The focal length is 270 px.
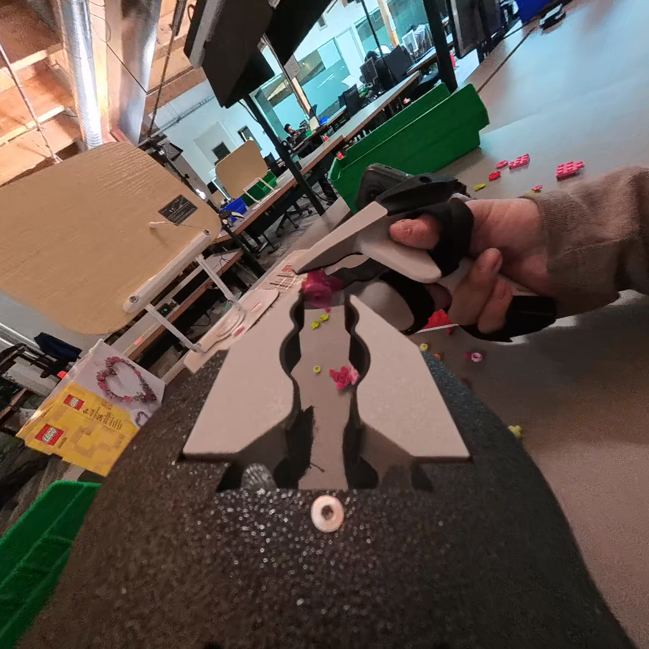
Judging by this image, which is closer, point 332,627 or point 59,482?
point 332,627

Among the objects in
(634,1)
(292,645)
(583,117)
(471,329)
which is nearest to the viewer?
(292,645)

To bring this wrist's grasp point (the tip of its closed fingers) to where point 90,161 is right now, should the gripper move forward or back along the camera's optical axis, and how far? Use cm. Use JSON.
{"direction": "forward", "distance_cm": 31.0}

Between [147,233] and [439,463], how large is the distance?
0.571m

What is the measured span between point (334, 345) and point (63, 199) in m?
0.476

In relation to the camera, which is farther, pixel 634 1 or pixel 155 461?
pixel 634 1

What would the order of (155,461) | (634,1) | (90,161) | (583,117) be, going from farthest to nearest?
1. (634,1)
2. (90,161)
3. (583,117)
4. (155,461)

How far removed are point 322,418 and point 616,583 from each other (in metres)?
0.201

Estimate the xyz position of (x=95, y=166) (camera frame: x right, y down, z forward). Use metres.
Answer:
(-0.390, -0.269, 0.464)

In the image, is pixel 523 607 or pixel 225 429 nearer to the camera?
pixel 523 607

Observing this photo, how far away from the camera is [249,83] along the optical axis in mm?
621

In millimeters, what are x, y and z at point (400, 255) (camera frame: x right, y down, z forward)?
(42, -39, 152)

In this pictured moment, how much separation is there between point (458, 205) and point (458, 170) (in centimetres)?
42.4

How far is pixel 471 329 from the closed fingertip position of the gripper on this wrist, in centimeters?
11.0

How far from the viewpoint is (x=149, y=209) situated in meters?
0.497

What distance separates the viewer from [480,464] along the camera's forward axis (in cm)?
6.2

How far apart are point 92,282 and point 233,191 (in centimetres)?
167.7

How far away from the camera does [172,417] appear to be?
2.80 inches

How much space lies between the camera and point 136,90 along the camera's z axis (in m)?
3.659

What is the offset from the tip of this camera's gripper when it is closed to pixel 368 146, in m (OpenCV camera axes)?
(0.112, -0.432, 0.533)

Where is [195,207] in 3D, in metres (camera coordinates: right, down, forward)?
(-0.262, -0.237, 0.553)

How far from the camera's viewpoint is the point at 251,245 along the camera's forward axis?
4.890 m

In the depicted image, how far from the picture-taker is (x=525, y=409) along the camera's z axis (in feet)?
0.594

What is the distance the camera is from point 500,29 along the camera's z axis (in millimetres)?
1323

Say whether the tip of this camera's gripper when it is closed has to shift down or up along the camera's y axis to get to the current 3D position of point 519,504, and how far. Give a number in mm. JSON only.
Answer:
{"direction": "down", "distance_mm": 51}

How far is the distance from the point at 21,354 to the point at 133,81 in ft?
14.347

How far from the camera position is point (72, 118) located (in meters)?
4.808
